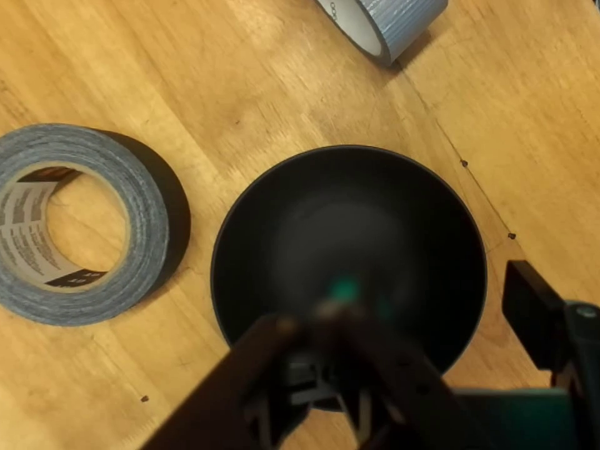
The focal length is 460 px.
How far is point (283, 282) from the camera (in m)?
0.339
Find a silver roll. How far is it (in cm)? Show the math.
Position in the image: (55, 292)
Opposite edges: (75, 126), (75, 325)
Apparent size = 325 − 126 = 199 px
Actual size ≈ 12.7 cm
Distance = focal length × actual size ÷ apparent size = 460 × 12.7 ÷ 199 = 29.4 cm
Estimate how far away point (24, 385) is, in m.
0.349
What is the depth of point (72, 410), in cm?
35.3
